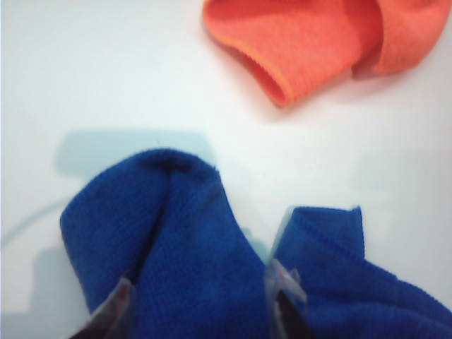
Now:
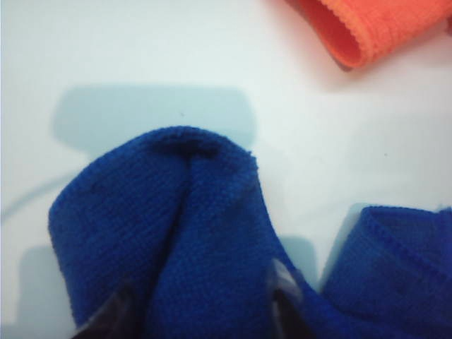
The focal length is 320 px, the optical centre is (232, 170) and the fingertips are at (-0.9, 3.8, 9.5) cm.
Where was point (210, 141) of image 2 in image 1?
[184, 159]
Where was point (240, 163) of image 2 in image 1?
[207, 175]
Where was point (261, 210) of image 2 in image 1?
[226, 210]
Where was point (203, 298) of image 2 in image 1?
[178, 274]
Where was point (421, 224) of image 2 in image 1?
[338, 219]
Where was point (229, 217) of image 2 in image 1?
[199, 216]
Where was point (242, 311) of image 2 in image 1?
[209, 282]
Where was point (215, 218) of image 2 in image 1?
[187, 216]
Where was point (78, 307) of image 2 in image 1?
[89, 283]
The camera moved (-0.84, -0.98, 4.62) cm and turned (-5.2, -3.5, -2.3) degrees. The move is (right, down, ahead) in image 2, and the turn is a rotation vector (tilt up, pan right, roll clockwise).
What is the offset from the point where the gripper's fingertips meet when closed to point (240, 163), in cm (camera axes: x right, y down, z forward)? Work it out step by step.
In image 1: (207, 175)
Lens distortion: small
Without the rotation = (207, 175) rotated by (5.2, 3.5, 2.3) degrees = (227, 145)
Shift in y = 145 - 163 = -18 px
Pixels from centre = 145 - 170 = -25 px
Depth = (focal length * move down - pixels from centre * move ahead) / shift = (320 * (-0.98) - (-25) * 4.62) / (-18) = (-313.6 - (-115.5)) / (-18) = -198.1 / (-18) = 11.0 cm
Right of the camera = (x - centre x) * depth / focal length = (240 - 232) * 11.0 / 320 = 0.3 cm
Down from the camera = (y - centre y) * depth / focal length = (163 - 170) * 11.0 / 320 = -0.2 cm
Offset = (right, down, depth) - fingertips = (0.3, -0.2, 11.0) - (-0.9, 3.8, 9.5) = (1.2, -4.0, 1.5) cm
Between the fingers? no
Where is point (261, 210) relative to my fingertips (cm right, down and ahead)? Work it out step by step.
In image 1: (226, 210)
Lens distortion: small
Without the rotation = (226, 210) rotated by (5.2, 3.5, 2.3) degrees = (245, 181)
Shift in y = 181 - 210 = -29 px
Pixels from centre = 181 - 170 = 11 px
Depth = (focal length * move down - pixels from centre * move ahead) / shift = (320 * (-0.98) - 11 * 4.62) / (-29) = (-313.6 - 50.82) / (-29) = -364.42 / (-29) = 12.6 cm
Right of the camera = (x - centre x) * depth / focal length = (261 - 232) * 12.6 / 320 = 1.1 cm
Down from the camera = (y - centre y) * depth / focal length = (210 - 170) * 12.6 / 320 = 1.6 cm
Offset = (right, down, depth) - fingertips = (1.1, 1.6, 12.6) - (-0.9, 3.8, 9.5) = (2.0, -2.2, 3.1) cm
Between the fingers? no
